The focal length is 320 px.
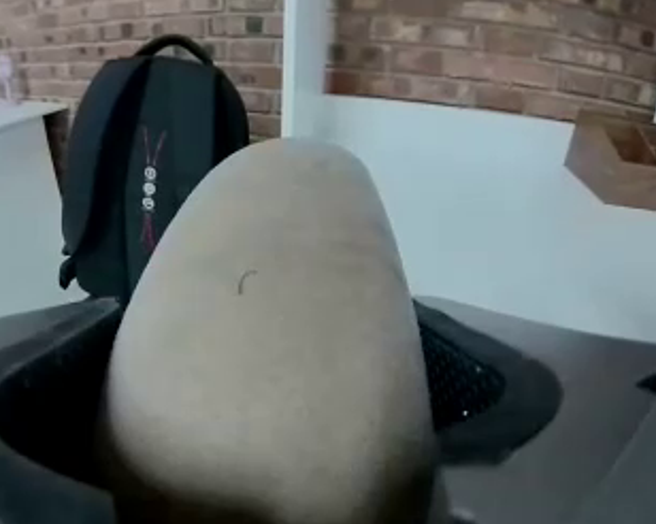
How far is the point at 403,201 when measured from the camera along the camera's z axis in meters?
0.684

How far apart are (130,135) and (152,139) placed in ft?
0.133

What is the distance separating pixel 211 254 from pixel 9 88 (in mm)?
1271

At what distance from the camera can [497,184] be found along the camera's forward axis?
627mm

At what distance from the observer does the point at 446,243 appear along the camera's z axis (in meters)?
0.730

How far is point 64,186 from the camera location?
0.423 meters

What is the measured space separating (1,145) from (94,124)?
1.901 ft

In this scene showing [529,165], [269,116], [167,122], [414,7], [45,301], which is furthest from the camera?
[45,301]

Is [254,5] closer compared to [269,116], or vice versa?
[254,5]

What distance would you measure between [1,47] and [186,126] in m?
1.152

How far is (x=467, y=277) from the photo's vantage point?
0.775 meters

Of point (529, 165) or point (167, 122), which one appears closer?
point (167, 122)

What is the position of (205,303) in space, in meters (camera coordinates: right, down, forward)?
(-0.027, 0.010, 0.071)

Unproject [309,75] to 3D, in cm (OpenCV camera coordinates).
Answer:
(-1.8, -27.5, 42.8)

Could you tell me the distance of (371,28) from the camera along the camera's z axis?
1.759 ft

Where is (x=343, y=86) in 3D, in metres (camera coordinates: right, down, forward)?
(0.047, -0.365, 0.619)

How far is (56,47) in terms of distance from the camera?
60.9 centimetres

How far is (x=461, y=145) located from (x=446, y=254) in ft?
0.821

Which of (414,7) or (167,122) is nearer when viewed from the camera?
(167,122)

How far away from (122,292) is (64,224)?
0.573 ft

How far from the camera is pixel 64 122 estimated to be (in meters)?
0.764

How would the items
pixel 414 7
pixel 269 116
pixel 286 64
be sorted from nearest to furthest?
1. pixel 286 64
2. pixel 414 7
3. pixel 269 116

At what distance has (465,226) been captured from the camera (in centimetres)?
69.8
